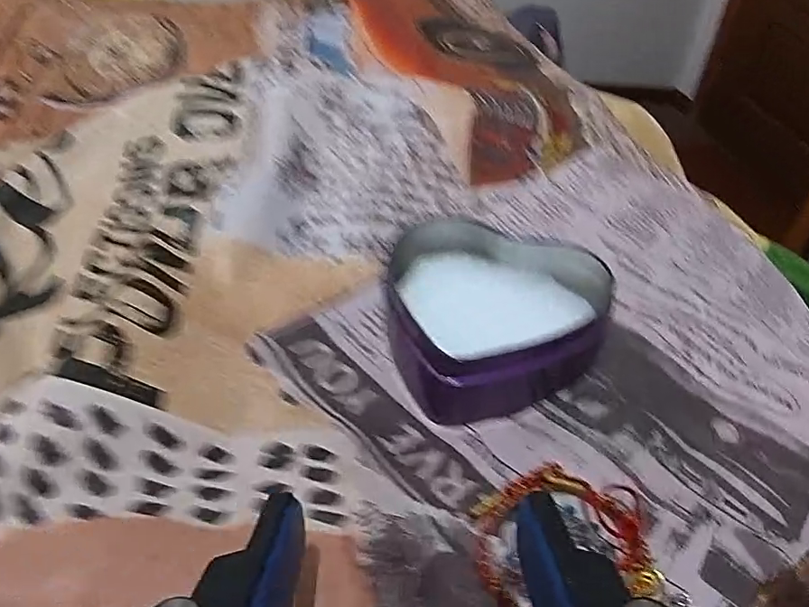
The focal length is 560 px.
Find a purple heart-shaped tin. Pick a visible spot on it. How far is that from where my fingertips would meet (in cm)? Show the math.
Where the fingertips would meet: at (412, 512), depth ~ 13.1 cm
Purple heart-shaped tin: at (453, 390), depth ~ 20.2 cm
Forward = object depth - fingertip depth = 20.2 - 13.1 = 7.1 cm
Right of the fingertips ~ 1.5 cm
Down from the fingertips ~ -2.6 cm
Distance = sqrt(forward**2 + right**2 + down**2) = sqrt(7.1**2 + 1.5**2 + (-2.6)**2) = 7.7 cm
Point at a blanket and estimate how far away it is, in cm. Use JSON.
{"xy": [112, 325], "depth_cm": 17.8}
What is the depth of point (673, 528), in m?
0.177
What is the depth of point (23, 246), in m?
0.249
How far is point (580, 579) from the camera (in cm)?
8.6
